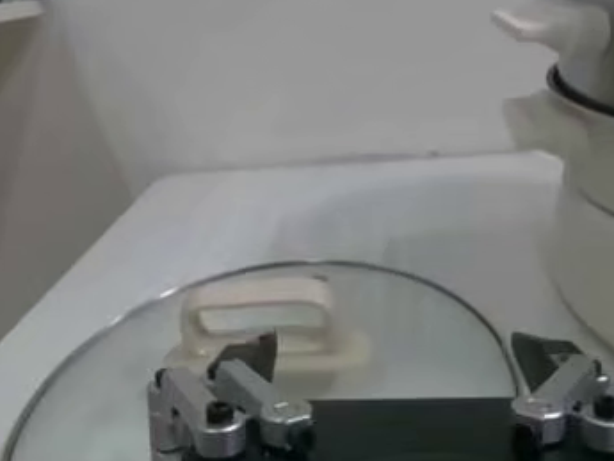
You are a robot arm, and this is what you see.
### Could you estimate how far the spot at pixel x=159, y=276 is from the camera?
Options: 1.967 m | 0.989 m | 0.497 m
0.497 m

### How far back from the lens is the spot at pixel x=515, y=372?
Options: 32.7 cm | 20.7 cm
32.7 cm

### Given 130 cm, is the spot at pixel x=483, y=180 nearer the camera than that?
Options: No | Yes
Yes

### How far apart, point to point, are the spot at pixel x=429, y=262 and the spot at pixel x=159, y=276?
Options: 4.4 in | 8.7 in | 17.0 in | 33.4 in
8.7 in

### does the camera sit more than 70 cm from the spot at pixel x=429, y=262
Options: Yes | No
No

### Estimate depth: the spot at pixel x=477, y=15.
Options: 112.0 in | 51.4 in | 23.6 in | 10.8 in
23.6 in

